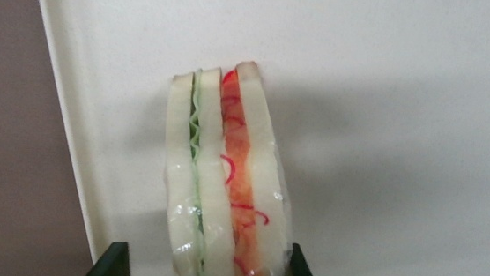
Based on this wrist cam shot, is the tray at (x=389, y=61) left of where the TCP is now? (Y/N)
N.
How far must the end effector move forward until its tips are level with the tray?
1.7 inches.
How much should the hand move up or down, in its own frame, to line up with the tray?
3.7 inches up.
